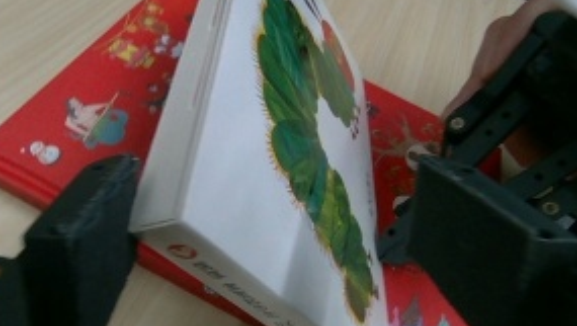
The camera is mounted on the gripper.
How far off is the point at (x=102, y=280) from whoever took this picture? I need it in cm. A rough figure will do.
7 centimetres
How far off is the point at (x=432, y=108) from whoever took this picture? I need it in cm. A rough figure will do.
32 centimetres
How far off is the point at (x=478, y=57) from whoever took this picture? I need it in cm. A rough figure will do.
22 centimetres
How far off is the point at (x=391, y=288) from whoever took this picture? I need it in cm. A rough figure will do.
21 centimetres
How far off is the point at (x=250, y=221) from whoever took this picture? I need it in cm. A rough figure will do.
10 centimetres
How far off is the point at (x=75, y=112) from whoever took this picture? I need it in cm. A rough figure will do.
20 centimetres
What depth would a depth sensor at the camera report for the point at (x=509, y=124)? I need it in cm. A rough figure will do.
19 centimetres
